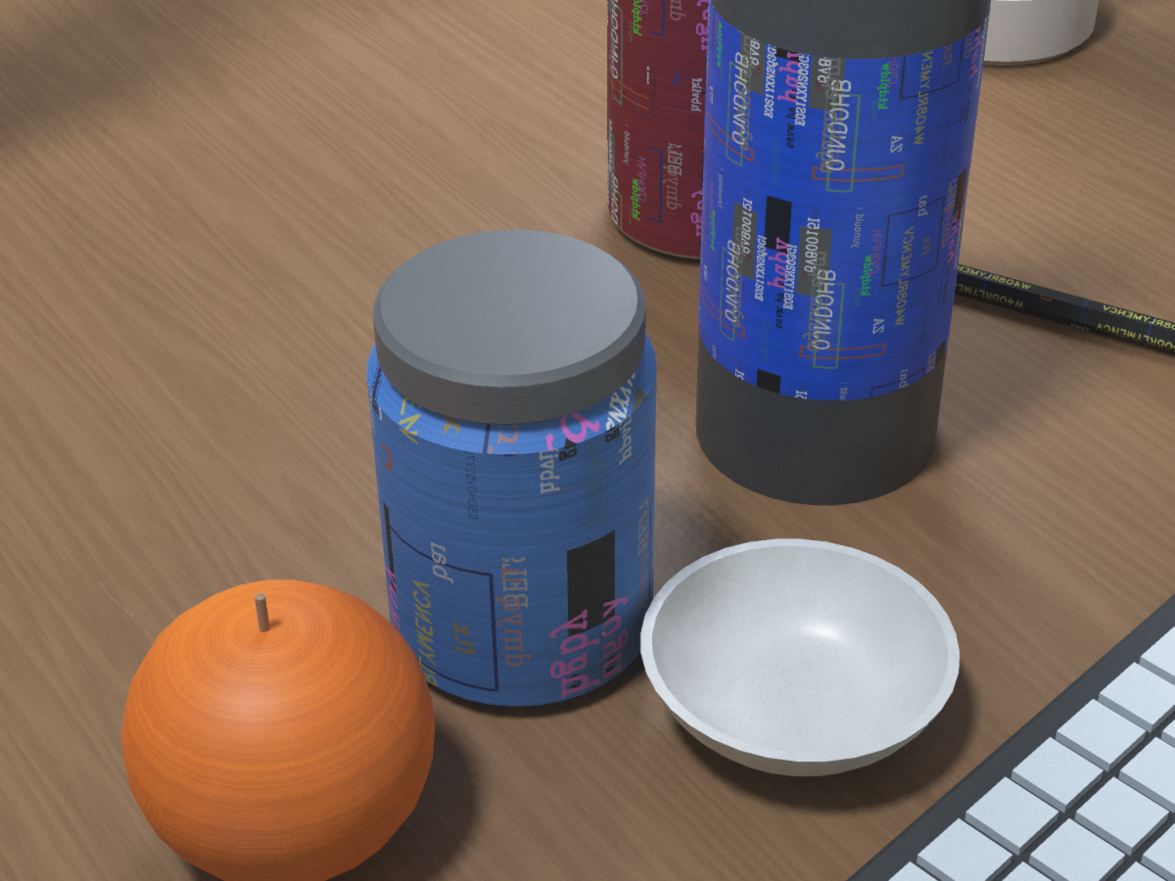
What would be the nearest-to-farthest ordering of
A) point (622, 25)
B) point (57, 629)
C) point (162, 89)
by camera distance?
point (57, 629) < point (622, 25) < point (162, 89)

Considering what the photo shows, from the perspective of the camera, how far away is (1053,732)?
51.5 cm

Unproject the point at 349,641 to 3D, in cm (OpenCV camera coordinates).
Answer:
(-5.6, 4.7, 47.0)

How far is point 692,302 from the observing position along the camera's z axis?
694 mm

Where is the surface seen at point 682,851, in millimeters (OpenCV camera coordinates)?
(24, 103, 503)

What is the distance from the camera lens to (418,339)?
485mm

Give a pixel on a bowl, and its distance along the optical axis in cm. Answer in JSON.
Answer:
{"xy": [799, 655], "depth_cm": 55.2}

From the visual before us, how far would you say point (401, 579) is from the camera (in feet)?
1.732

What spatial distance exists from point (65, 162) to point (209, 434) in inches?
7.43

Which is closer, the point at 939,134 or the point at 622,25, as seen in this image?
the point at 939,134

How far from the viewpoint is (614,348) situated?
483 millimetres

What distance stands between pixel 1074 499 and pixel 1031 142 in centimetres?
21.6

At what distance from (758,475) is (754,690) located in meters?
0.088

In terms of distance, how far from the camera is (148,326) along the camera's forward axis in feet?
2.249

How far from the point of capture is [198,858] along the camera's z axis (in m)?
0.469

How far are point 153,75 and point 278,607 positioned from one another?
414mm

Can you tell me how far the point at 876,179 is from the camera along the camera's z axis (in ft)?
1.764

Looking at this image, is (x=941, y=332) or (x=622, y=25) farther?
(x=622, y=25)
